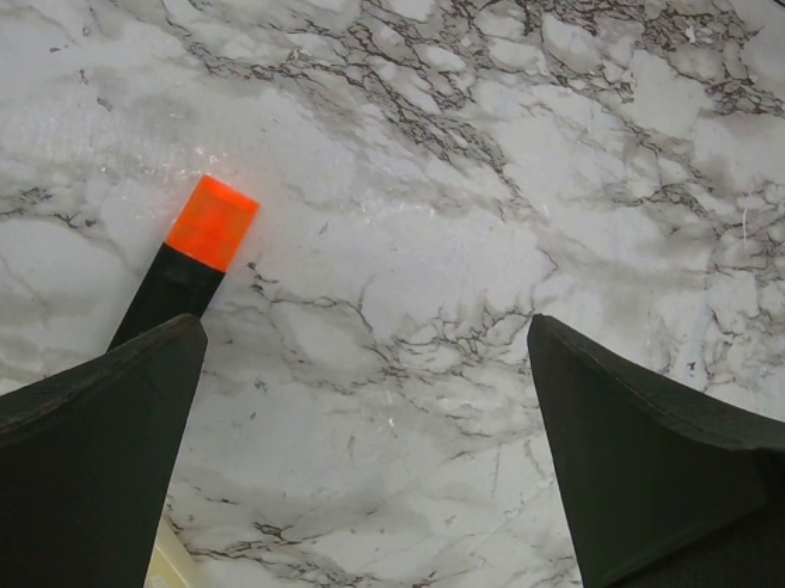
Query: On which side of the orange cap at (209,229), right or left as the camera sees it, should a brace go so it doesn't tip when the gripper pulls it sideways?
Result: right
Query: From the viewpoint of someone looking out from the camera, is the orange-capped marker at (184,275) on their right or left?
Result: left
